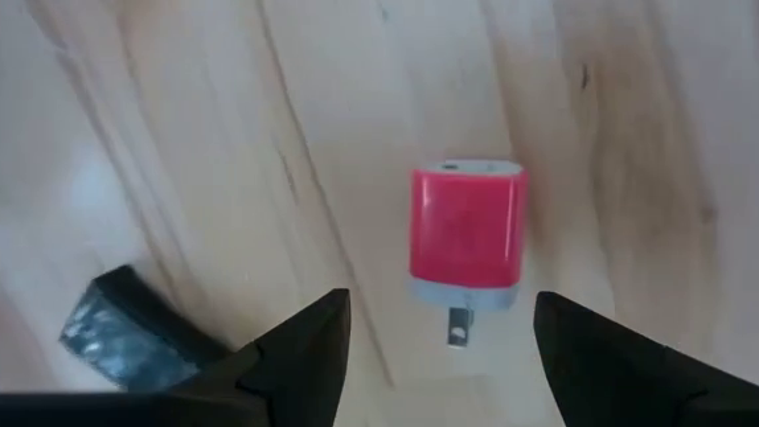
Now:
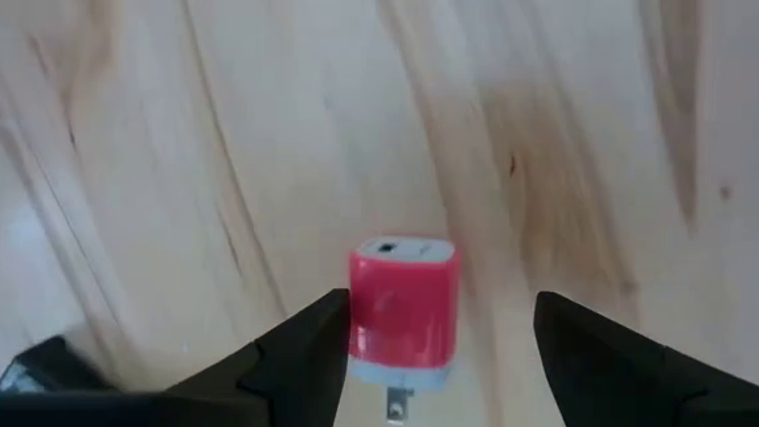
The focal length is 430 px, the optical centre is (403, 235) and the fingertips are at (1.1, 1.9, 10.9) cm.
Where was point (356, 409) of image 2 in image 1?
[415, 331]
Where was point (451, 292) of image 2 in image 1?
[518, 209]
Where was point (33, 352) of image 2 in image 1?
[106, 277]
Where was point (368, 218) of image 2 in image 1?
[427, 141]
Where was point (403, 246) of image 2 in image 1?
[468, 166]
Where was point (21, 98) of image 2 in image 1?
[82, 27]
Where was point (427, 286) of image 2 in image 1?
[493, 201]
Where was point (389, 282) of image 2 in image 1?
[454, 198]
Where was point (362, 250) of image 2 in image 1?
[426, 168]
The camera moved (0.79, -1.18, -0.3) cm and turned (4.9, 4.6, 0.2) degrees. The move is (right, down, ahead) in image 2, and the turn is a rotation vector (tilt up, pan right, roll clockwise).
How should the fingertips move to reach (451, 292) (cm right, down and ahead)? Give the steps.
In image 1: (518, 209)
Lens distortion: small
With the camera's turn undone = (518, 209) rotated by (-4.9, -4.6, -0.2) degrees = (482, 246)
Parallax in y = 246 − 292 = -46 px
Pixels from centre = 246 − 235 = 11 px
Depth = (focal length × move down − pixels from centre × move ahead) ÷ parallax = (430 × (-1.18) − 11 × (-0.3)) ÷ (-46) = (-507.4 − (-3.3)) ÷ (-46) = -504.1 ÷ (-46) = 11.0 cm
Right of the camera = (x − centre x) × depth ÷ focal length = (451 − 403) × 11.0 ÷ 430 = 1.2 cm
Down from the camera = (y − centre y) × depth ÷ focal length = (292 − 235) × 11.0 ÷ 430 = 1.5 cm
From the fingertips = (right, down, depth) − fingertips = (1.2, 1.5, 11.0) − (1.1, 1.9, 10.9) = (0.1, -0.4, 0.1) cm
Between the fingers? yes
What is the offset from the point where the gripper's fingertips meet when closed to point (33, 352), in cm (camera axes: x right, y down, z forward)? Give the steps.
In image 1: (106, 277)
Lens distortion: small
With the camera's turn undone = (106, 277) rotated by (-4.9, -4.6, -0.2) degrees = (48, 320)
Parallax in y = 320 − 352 = -32 px
Pixels from centre = 320 − 235 = 85 px
Depth = (focal length × move down − pixels from centre × move ahead) ÷ parallax = (430 × (-1.18) − 85 × (-0.3)) ÷ (-32) = (-507.4 − (-25.5)) ÷ (-32) = -481.9 ÷ (-32) = 15.1 cm
Right of the camera ≈ -13.2 cm
Down from the camera ≈ 4.2 cm
From the fingertips = (right, down, depth) − fingertips = (-13.2, 4.2, 15.1) − (1.1, 1.9, 10.9) = (-14.3, 2.3, 4.2) cm
Between the fingers? no
